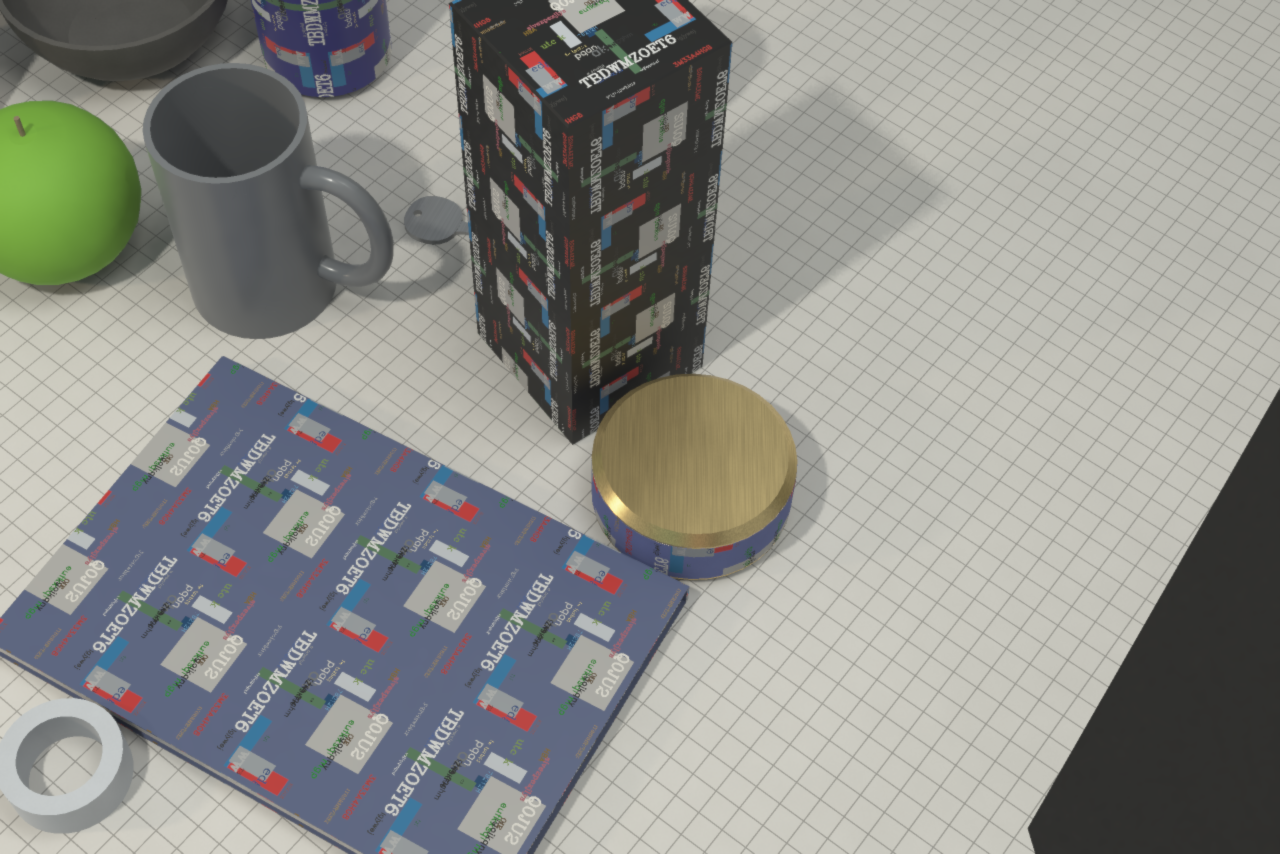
Looking through the camera, the key at column 434, row 220 is about 834 mm away.
Measured point to point, the mug at column 259, row 216 and the can at column 693, row 475 are 208 mm apart.
Measured from the camera, the mug at column 259, row 216 is 732 mm away.
In camera coordinates, the point at column 464, row 222 has a depth of 835 mm.
Taking the point at column 1195, row 631 as the reference, the can at column 693, row 475 is farther away by 318 mm.
Out of the point at column 817, row 268 and the point at column 482, row 845, closest to the camera is the point at column 482, row 845.
